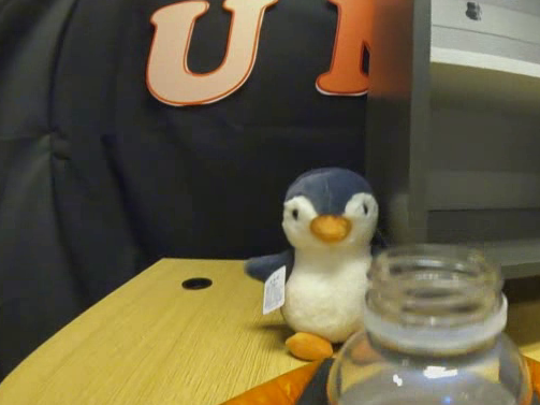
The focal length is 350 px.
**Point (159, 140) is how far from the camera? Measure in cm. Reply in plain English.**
The distance from the camera to point (159, 140) is 86.0 centimetres.

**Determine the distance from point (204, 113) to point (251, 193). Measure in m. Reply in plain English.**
Measured point to point, point (204, 113) and point (251, 193) are 0.259 metres apart.

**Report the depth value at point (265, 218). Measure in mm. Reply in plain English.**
The camera sees point (265, 218) at a depth of 856 millimetres.

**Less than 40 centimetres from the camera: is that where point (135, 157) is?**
no

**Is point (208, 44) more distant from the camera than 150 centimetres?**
no

